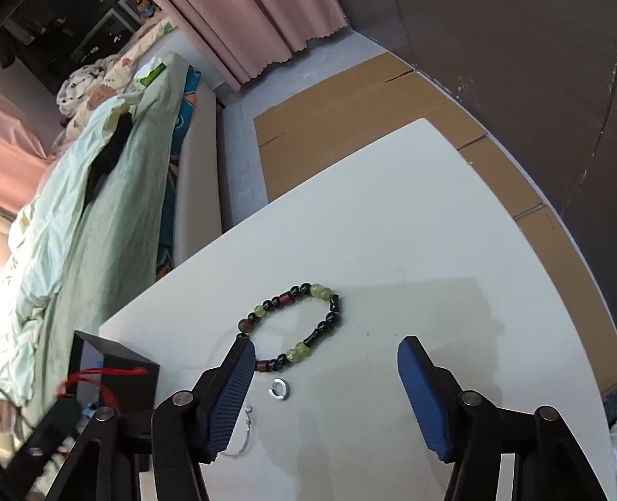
1. Tell me how far it is between point <179, 220> and the pale green cover at <90, 212>. I need it in millimeters. Return JSON.
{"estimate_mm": 242}
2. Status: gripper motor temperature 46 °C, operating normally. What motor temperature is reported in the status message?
46 °C
3. The pale green cover at <90, 212> — depth in millimeters? Return JSON.
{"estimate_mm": 535}
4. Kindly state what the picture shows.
The picture shows a gripper with two blue-padded jaws above a white table bearing small pieces of jewellery, with a bed and cardboard on the floor in the background.
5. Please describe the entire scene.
A white table holds a beaded bracelet, a small silver ring-like object, a thin silver-coloured item and a black box with something red on it, with the dark jaws of a gripper in the foreground. To the left is a bed with pale green and patterned fabrics. Pink curtains hang beyond it, and flattened cardboard lies on the floor.
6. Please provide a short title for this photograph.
Beaded Bracelet on a White Table
